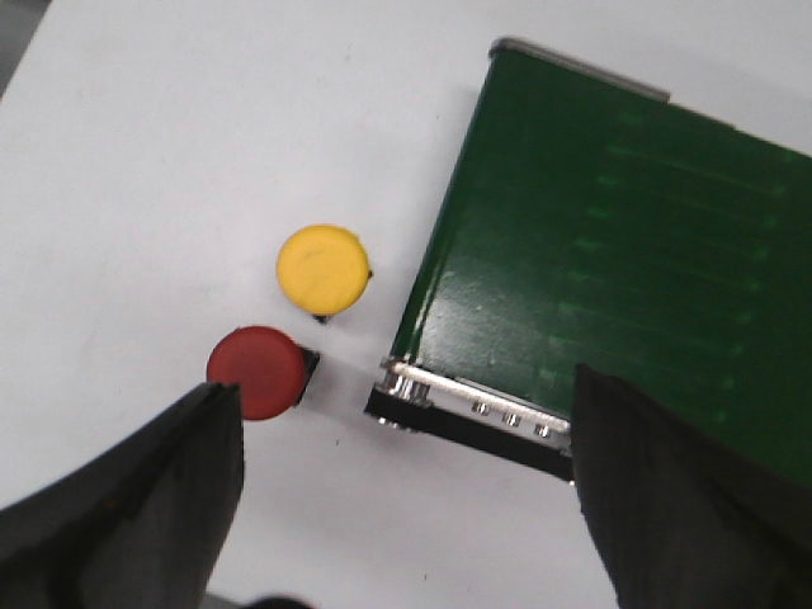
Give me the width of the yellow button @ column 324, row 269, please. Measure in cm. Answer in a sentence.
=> The width across the yellow button @ column 324, row 269 works out to 3.9 cm.
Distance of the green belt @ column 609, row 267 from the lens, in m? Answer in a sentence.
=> The green belt @ column 609, row 267 appears at a camera distance of 0.271 m.
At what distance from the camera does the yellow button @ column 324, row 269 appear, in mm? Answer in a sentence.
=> The yellow button @ column 324, row 269 appears at a camera distance of 257 mm.
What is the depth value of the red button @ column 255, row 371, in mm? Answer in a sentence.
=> The z-distance from the camera to the red button @ column 255, row 371 is 251 mm.
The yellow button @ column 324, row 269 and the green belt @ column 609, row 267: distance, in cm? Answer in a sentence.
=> The distance separating the yellow button @ column 324, row 269 and the green belt @ column 609, row 267 is roughly 12.3 cm.
